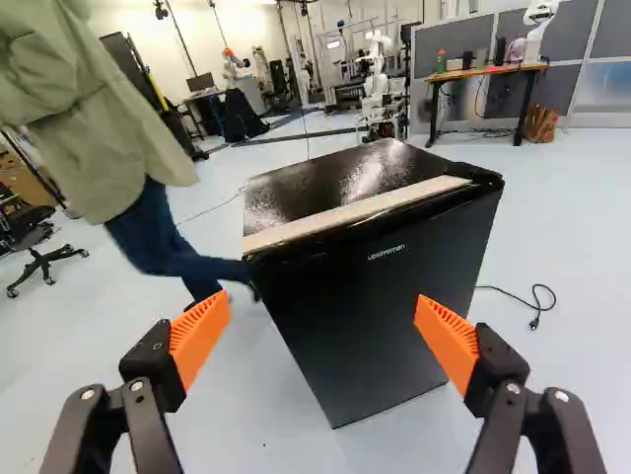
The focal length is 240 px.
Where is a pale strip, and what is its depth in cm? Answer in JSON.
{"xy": [354, 213], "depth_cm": 41.6}
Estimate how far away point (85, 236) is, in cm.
263.5
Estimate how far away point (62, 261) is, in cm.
226.6
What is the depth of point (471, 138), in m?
2.825
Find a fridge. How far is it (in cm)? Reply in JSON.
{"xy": [380, 286], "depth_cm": 46.3}
